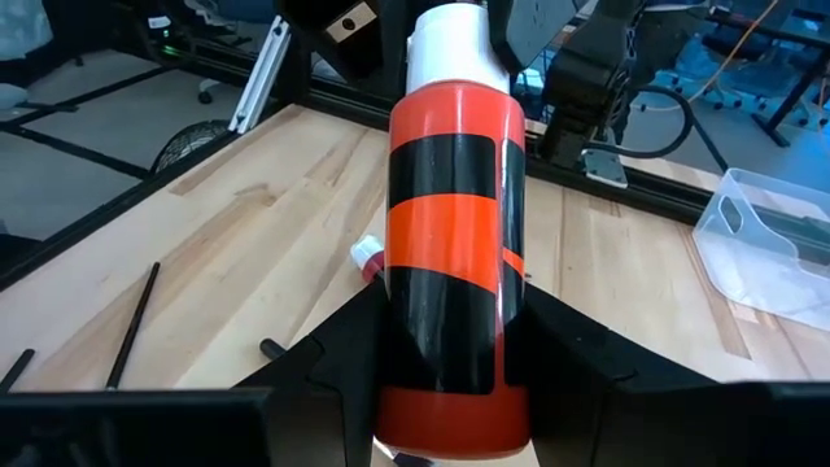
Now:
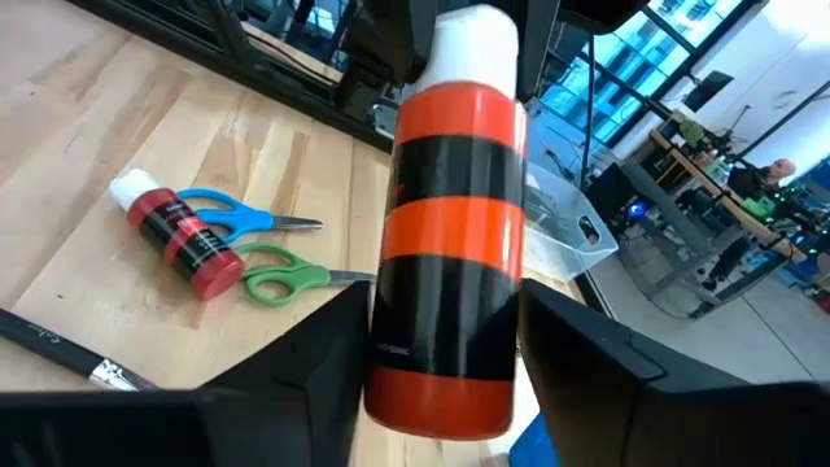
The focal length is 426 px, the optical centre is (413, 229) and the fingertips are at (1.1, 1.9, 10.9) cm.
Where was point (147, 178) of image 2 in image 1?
[375, 242]
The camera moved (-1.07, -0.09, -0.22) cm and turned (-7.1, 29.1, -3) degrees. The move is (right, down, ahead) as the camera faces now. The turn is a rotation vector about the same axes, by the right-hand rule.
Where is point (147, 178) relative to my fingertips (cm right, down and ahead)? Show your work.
Match in image 1: (375, 242)
Lens distortion: small, but there's too little parallax to triangulate reliably
Depth by eye ≈ 28.1 cm
Right of the camera ≈ -17.8 cm
Down from the camera ≈ -3.4 cm
Offset = (right, down, depth) − fingertips = (-17.8, -3.4, 28.1) − (1.1, 1.9, 10.9) = (-18.9, -5.3, 17.2) cm
Would the fingertips close on that exact spot? no
